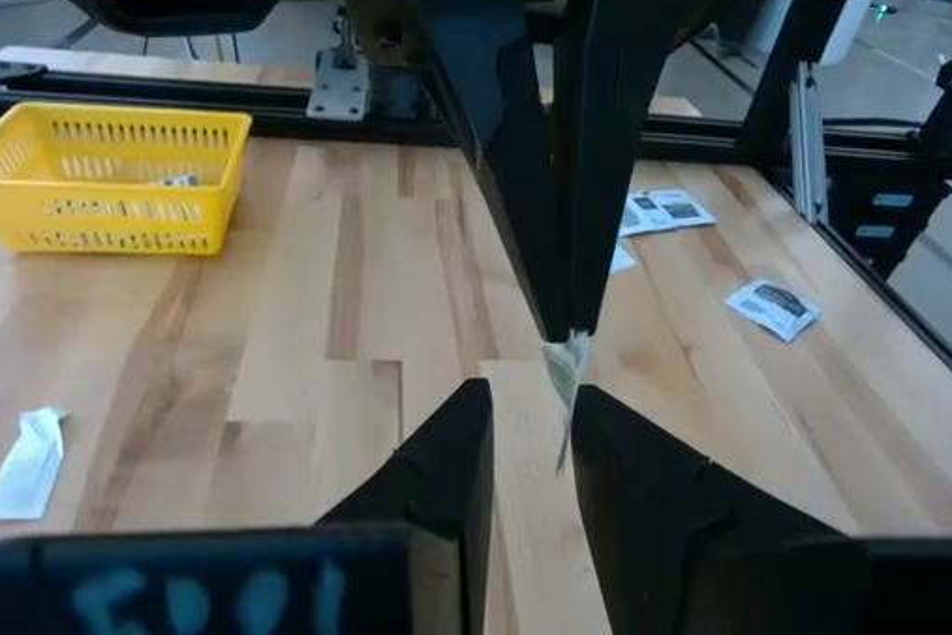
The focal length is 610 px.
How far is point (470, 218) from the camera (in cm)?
47.6
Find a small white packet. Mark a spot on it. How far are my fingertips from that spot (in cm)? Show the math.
Where the fingertips would meet: at (540, 408), depth: about 11.0 cm
Small white packet: at (765, 303), depth: about 43.1 cm
Ahead = object depth - fingertip depth = 43.1 - 11.0 = 32.1 cm
Right of the fingertips: about 19.0 cm
Down from the fingertips: about -1.8 cm
Total distance = sqrt(ahead^2 + right^2 + down^2) = sqrt(32.1^2 + 19.0^2 + (-1.8)^2) = 37.3 cm
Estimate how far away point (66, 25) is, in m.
3.01
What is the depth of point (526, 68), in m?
0.10
